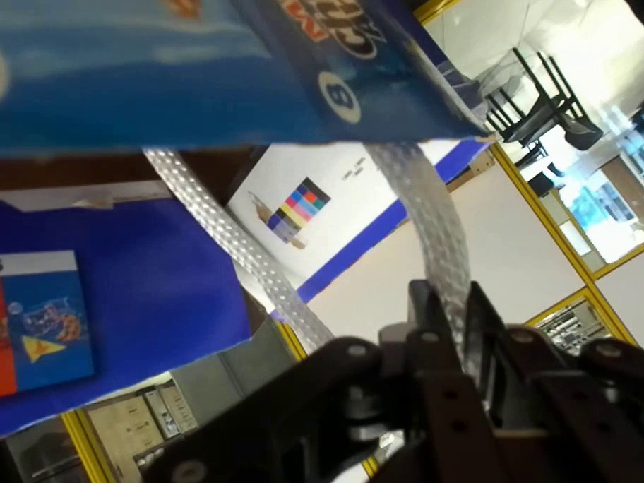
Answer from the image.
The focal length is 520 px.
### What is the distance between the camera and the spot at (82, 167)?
Roughly 0.25 m.

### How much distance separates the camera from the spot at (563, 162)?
Roughly 5.11 m.

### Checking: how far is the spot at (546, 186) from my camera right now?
Roughly 5.35 m.

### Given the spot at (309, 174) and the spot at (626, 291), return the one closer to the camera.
The spot at (309, 174).

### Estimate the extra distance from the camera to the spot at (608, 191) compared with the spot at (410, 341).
Roughly 4.68 m.

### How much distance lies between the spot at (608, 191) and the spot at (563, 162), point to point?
Roughly 0.53 m.

